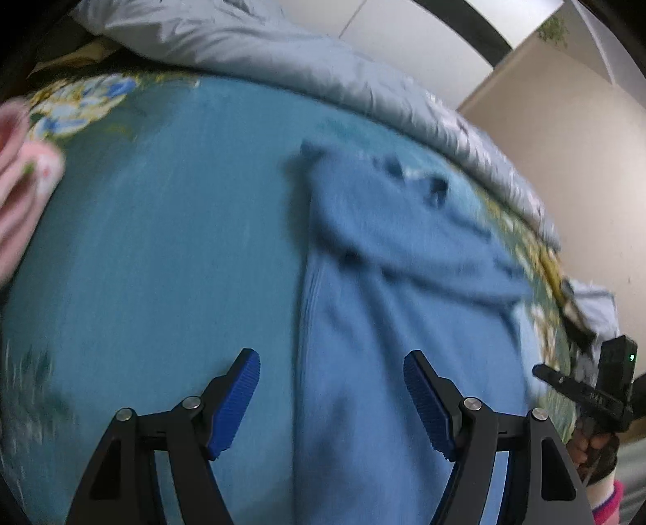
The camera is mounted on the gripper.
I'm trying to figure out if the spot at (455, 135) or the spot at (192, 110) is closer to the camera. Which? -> the spot at (192, 110)
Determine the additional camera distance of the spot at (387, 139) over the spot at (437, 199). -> 8.6 centimetres
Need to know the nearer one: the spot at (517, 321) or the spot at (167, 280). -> the spot at (167, 280)
